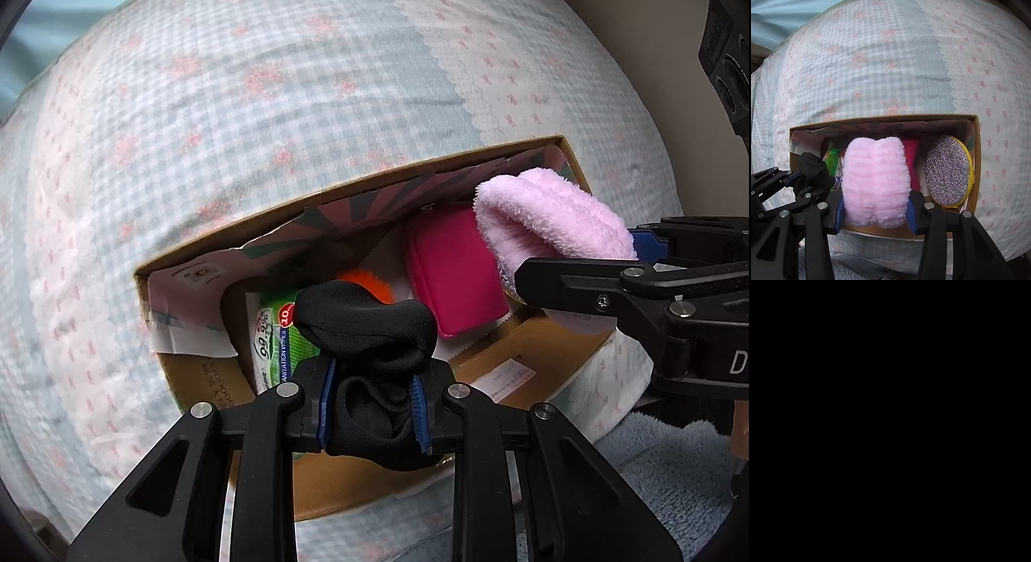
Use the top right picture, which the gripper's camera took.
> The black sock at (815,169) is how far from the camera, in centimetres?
14 centimetres
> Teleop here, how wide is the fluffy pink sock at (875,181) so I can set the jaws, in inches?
2 inches
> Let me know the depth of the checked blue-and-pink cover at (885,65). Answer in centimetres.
25 centimetres
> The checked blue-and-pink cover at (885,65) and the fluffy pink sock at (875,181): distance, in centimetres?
26 centimetres
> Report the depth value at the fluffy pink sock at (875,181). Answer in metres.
0.09 metres
